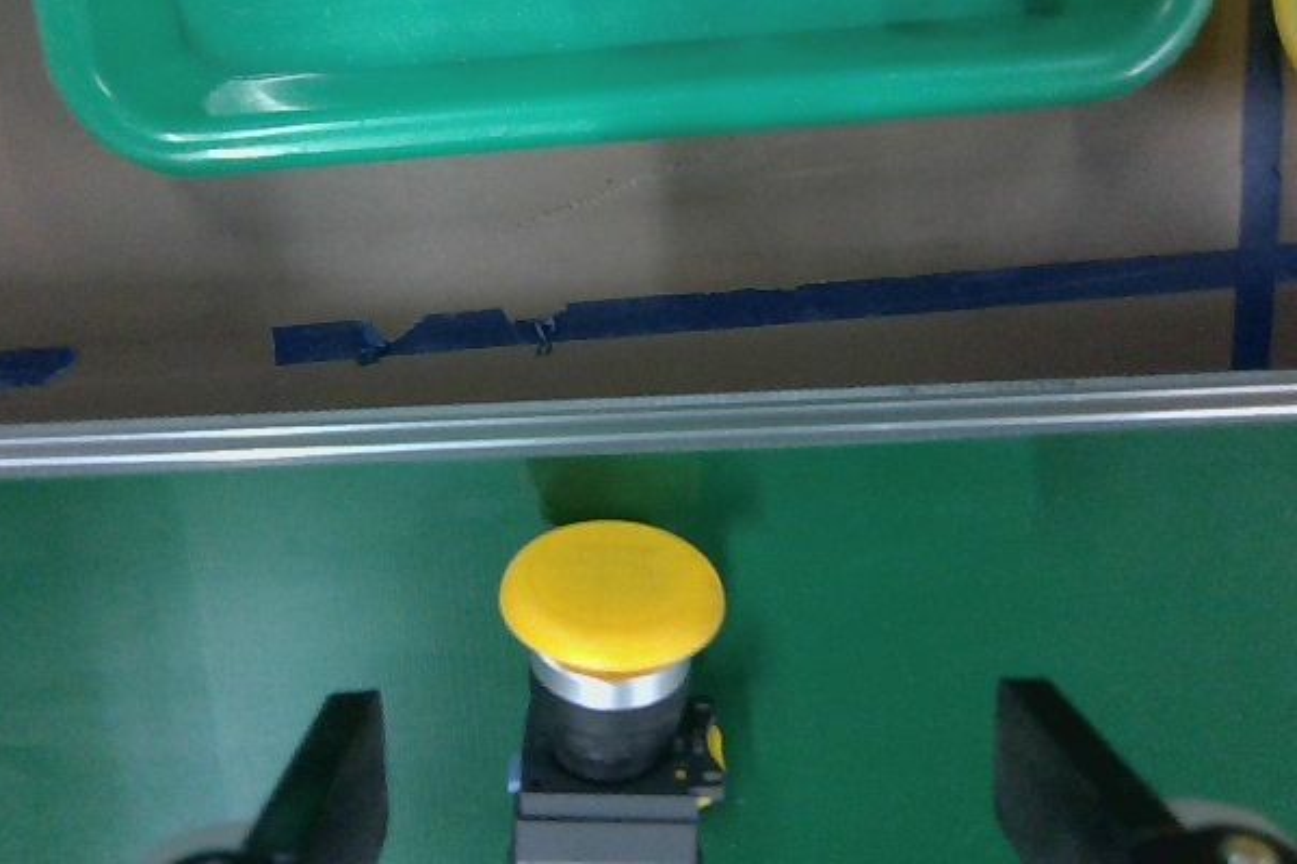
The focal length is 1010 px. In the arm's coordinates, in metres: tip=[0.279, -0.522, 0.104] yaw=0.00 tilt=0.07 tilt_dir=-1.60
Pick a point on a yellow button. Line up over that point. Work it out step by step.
Yellow button: at (611, 598)
Where the gripper would land: (673, 633)
Error right in the picture ≈ -0.011 m
Error up in the picture ≈ 0.006 m
Picture right, in the arm's axes = (cos(yaw), sin(yaw)) = (cos(0.00), sin(0.00)) = (1.000, 0.000)
Picture up, in the arm's axes = (-sin(yaw), cos(yaw)) = (0.000, 1.000)
Move = error right × picture right + error up × picture up = -0.011 × (1.000, 0.000) + 0.006 × (0.000, 1.000) = (-0.011, 0.006) m
New position = tip + move = (0.279, -0.522) + (-0.011, 0.006) = (0.268, -0.516) m
Distance to move = √((-0.011)² + 0.006²) = 0.013 m
Lined up before moving (within 0.02 m)? 0.013 < 0.02, so yes
